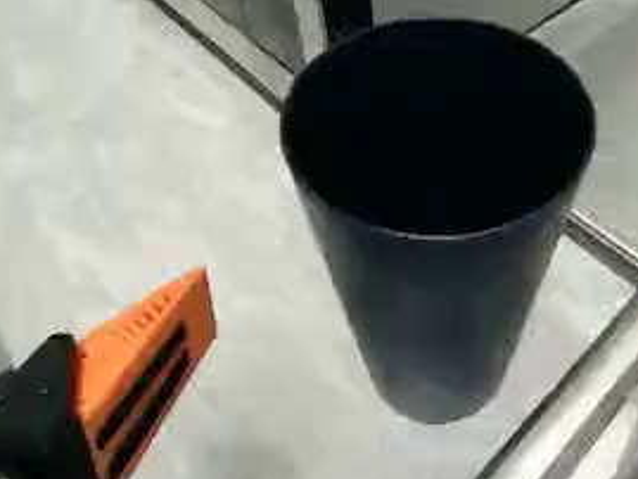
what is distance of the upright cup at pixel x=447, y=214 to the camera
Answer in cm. 24.0 centimetres
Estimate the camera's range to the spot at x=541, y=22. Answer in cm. 37.8 centimetres
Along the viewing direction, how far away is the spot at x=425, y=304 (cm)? 16.4 centimetres
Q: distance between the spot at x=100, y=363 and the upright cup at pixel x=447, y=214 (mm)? 143 millimetres
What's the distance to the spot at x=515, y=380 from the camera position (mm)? 272 millimetres
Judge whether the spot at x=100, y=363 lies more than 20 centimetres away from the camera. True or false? False
